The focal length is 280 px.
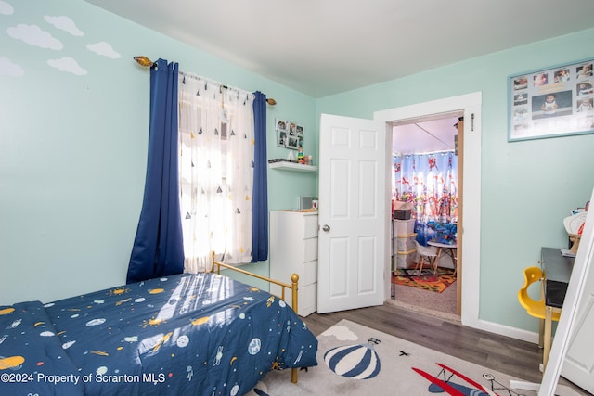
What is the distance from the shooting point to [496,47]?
2465mm

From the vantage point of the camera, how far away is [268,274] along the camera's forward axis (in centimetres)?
319

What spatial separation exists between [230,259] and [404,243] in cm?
344

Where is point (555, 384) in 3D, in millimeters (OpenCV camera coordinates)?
(1291, 932, 1381)

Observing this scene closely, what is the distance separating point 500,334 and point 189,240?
9.67ft

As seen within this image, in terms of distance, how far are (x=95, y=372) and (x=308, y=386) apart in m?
1.28

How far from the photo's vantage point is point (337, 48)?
99.0 inches

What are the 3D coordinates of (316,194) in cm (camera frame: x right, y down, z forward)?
(28, -5, 381)

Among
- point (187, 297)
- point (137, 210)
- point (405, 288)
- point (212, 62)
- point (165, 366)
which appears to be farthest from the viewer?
point (405, 288)

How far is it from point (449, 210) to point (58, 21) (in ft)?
18.9

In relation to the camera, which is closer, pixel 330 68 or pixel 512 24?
pixel 512 24

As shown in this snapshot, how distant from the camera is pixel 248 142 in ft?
9.34

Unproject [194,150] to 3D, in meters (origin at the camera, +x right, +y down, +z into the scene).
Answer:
(-0.90, -0.41, 2.42)

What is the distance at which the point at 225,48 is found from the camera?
2531 millimetres

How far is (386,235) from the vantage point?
131 inches

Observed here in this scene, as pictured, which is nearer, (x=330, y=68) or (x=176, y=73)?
(x=176, y=73)

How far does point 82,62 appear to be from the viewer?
1905mm

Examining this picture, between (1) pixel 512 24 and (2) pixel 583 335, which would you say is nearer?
(2) pixel 583 335

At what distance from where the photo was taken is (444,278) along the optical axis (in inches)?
177

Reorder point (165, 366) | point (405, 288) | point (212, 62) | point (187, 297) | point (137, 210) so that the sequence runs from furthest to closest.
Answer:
point (405, 288) > point (212, 62) > point (137, 210) > point (187, 297) > point (165, 366)

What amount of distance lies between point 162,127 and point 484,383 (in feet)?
9.70

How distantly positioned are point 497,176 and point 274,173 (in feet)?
7.31

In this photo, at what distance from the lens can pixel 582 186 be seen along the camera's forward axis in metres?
2.21
